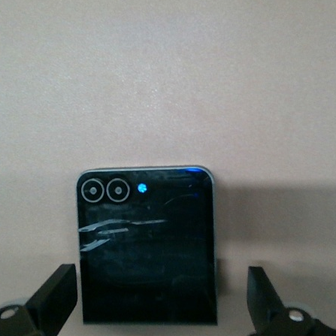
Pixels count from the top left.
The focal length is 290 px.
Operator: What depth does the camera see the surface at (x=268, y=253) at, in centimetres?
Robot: About 15.8 cm.
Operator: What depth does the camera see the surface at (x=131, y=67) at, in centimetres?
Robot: 16.1 cm.
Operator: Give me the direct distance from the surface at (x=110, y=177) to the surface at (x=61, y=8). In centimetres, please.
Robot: That's roughly 10.0 cm.
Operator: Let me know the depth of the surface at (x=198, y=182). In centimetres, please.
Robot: The camera is 14.7 cm from the surface at (x=198, y=182).
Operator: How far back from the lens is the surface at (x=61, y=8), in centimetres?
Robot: Looks like 16.5 cm.
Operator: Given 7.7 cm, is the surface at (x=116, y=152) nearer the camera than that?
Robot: no
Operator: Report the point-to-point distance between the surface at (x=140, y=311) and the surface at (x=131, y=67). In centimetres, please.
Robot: I'd say 13.2 cm.
